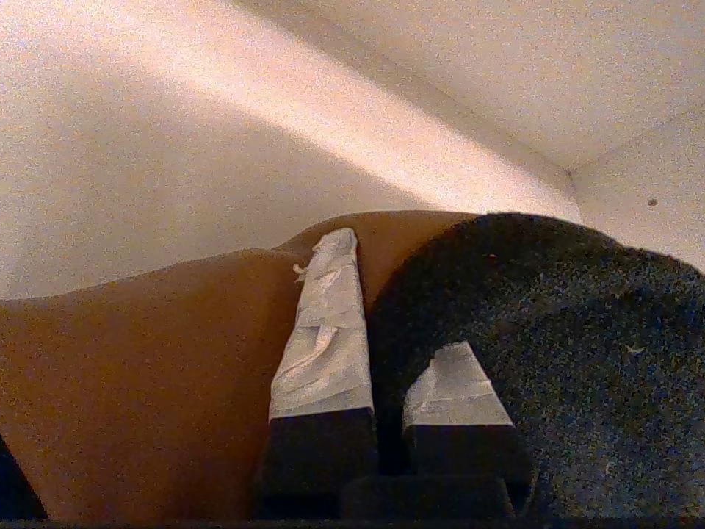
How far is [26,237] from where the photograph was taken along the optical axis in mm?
256

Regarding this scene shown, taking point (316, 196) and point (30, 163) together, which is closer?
point (30, 163)

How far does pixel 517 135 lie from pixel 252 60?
0.41 metres

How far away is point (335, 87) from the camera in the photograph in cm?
48.3

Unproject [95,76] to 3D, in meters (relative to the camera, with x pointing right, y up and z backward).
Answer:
(-0.179, 0.131, -0.321)

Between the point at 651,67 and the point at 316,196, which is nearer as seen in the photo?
the point at 316,196

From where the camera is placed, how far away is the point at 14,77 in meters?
0.29

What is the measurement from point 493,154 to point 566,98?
0.380 ft

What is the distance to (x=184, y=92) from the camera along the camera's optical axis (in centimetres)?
36.3

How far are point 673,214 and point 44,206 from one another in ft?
2.31

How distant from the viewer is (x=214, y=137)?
0.37 m

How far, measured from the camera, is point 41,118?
28.7cm

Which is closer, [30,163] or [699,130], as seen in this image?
[30,163]

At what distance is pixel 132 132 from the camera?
0.32 m

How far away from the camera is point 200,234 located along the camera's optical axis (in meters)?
0.33

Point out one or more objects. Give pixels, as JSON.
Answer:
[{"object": "rust-brown garment", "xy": [126, 381]}]

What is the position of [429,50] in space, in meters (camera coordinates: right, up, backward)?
(0.087, 0.246, -0.558)

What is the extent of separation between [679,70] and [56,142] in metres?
0.68
